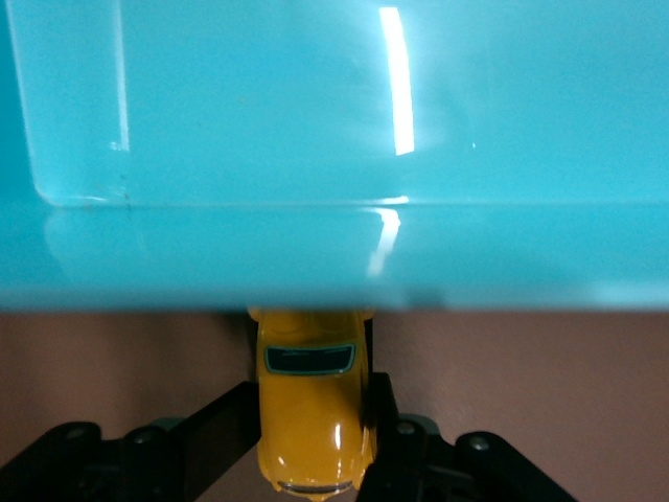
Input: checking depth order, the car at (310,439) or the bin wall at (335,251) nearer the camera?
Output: the car
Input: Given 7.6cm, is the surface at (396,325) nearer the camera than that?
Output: nope
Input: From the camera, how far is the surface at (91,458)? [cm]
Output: 10.2cm
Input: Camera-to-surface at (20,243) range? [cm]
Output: 14.6cm
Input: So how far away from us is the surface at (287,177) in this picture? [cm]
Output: 15.8cm
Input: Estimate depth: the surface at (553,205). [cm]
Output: 16.0cm
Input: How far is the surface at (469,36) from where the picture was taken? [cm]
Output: 15.3cm
